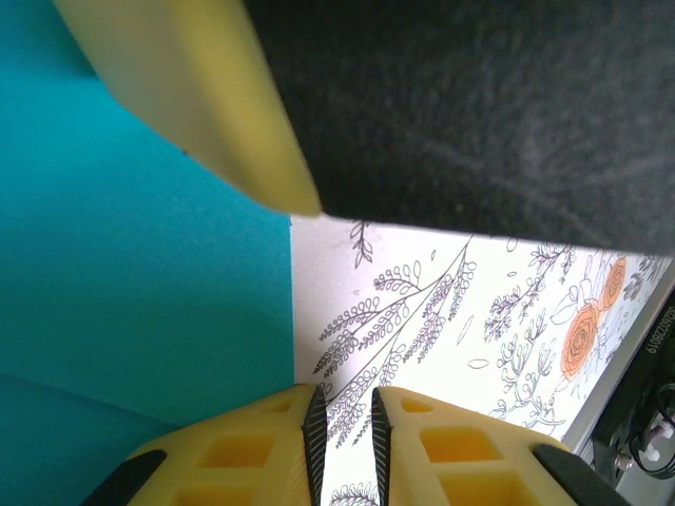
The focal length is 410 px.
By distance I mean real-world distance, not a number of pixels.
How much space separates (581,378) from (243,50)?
245mm

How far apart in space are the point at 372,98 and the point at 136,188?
50 millimetres

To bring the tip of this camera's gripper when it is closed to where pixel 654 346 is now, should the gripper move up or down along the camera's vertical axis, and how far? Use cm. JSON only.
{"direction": "down", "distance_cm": 3.0}

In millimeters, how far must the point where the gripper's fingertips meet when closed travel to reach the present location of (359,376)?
10

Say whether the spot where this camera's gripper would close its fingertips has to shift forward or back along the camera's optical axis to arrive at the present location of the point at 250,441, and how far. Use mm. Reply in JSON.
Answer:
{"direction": "back", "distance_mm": 24}

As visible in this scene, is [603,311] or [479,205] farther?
[603,311]

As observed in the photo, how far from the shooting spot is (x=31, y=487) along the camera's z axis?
0.062m

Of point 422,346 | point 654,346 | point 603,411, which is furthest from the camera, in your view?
point 654,346

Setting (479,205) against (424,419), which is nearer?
(479,205)

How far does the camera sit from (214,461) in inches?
2.53

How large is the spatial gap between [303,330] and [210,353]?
0.066ft

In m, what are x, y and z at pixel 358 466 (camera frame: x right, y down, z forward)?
(0.005, 0.057, 0.110)

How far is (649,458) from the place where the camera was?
0.296 m

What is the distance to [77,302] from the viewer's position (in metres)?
0.061

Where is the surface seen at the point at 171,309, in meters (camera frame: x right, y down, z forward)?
(-0.029, 0.010, 0.070)

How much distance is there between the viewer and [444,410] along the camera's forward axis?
0.075m

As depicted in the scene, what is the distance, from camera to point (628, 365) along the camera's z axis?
0.889 feet

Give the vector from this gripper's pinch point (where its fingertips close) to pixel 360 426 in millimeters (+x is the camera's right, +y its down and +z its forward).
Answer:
(3, 11, 13)

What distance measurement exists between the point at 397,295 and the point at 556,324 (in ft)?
0.356

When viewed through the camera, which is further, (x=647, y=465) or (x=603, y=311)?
(x=647, y=465)

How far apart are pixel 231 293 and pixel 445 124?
0.193ft

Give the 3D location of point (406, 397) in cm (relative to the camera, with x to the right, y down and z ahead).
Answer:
(1.3, 2.9, 8.1)

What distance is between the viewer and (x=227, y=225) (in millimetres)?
73

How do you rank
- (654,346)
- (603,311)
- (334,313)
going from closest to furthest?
(334,313), (603,311), (654,346)

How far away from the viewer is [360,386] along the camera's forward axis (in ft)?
0.339

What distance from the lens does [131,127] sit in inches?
2.38

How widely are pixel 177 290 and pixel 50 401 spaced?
0.024 metres
